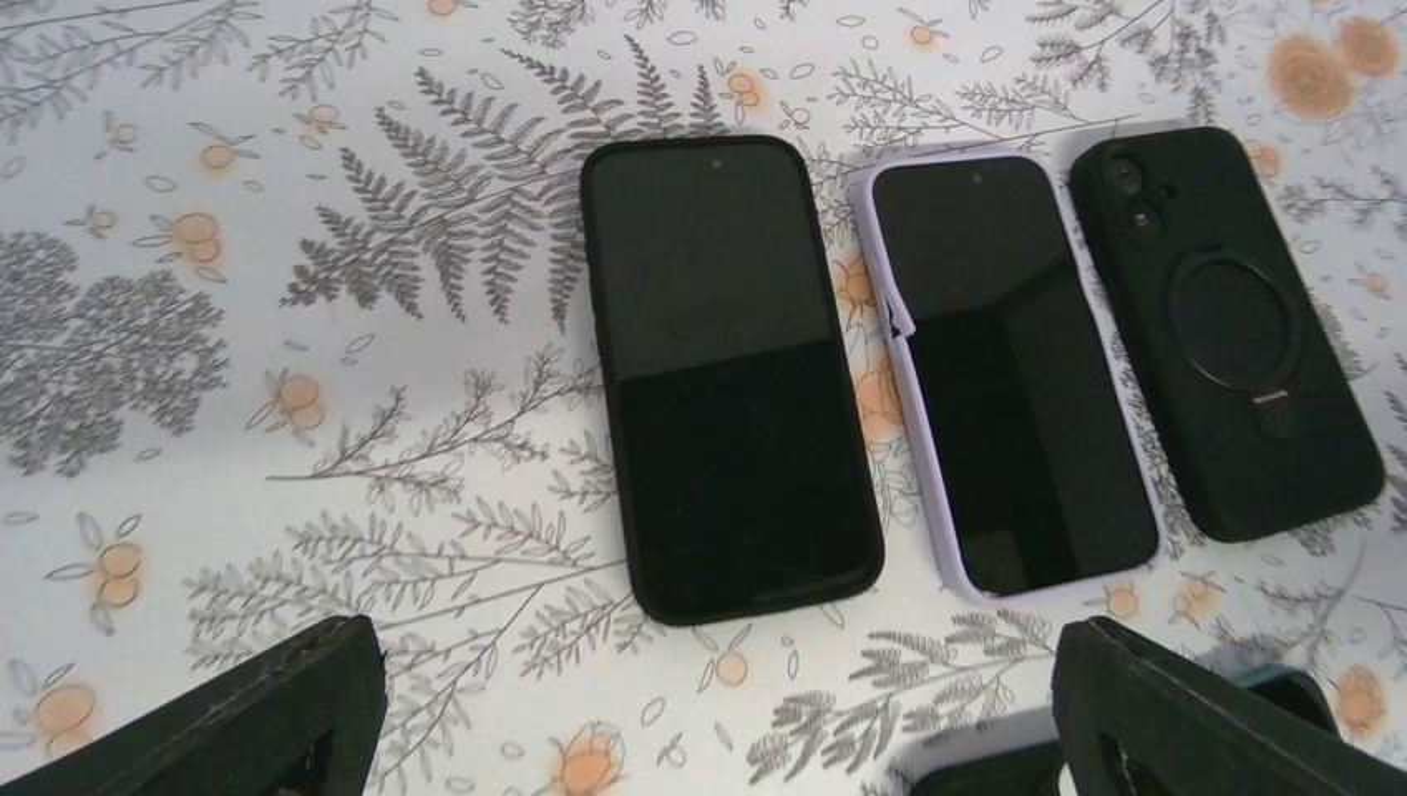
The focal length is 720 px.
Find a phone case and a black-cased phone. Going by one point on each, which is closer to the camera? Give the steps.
Phone case: pixel (1258, 418), depth ≈ 24.9 cm
Black-cased phone: pixel (749, 514), depth ≈ 21.1 cm
Depths: 21.1 < 24.9
Answer: black-cased phone
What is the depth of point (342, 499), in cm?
20.2
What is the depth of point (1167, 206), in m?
0.262
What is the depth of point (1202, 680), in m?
0.071
